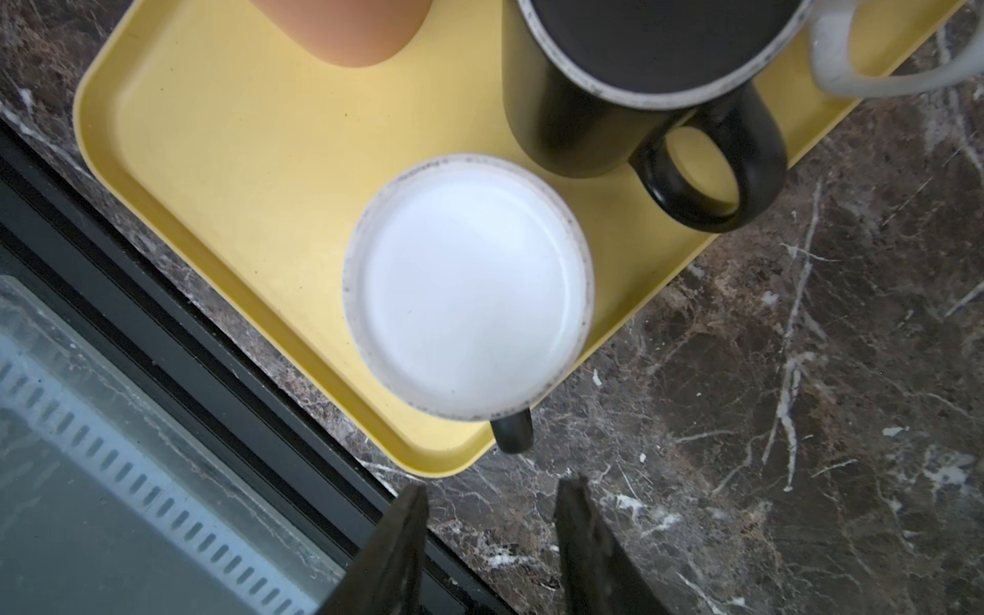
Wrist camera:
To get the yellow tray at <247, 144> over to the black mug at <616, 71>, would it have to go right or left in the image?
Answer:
right
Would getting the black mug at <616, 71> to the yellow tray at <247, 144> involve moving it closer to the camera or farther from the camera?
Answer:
farther
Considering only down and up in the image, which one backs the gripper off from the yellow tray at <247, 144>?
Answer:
down
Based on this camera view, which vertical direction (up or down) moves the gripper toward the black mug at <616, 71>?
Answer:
up
